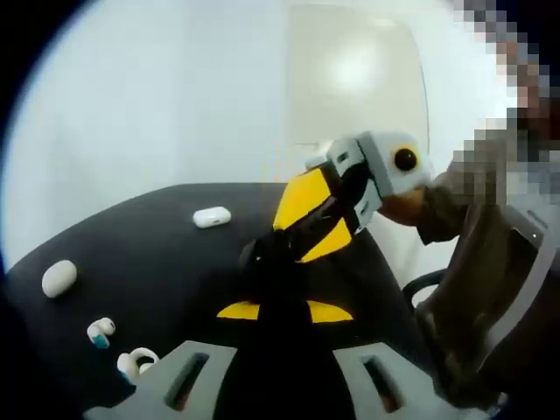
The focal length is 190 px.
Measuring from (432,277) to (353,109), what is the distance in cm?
60.5

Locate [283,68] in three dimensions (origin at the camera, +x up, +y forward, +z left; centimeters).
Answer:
(55.8, 53.9, 1.0)

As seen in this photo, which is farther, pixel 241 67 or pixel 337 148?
pixel 241 67

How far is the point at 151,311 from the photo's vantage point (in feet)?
0.336

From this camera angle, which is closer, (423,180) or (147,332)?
(147,332)

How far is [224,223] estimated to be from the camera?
0.913ft

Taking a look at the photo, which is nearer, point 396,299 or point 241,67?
point 396,299

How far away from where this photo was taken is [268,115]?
605 millimetres

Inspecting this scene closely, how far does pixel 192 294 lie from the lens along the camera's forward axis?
0.426 ft

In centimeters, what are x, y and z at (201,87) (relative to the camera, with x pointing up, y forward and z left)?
(53.3, 57.7, 35.0)

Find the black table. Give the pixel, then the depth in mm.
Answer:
[166, 254], 184 mm

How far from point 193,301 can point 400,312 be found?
16.1 centimetres

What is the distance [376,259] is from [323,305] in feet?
0.391

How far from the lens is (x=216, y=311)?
4.63 inches

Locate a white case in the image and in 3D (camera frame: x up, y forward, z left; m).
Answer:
(213, 218), at (-0.003, 0.264, 0.109)

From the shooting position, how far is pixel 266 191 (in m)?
0.514

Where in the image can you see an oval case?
[59,278]

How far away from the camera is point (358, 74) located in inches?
20.29

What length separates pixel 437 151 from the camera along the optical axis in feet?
1.844

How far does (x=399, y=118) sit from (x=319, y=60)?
1.250 feet
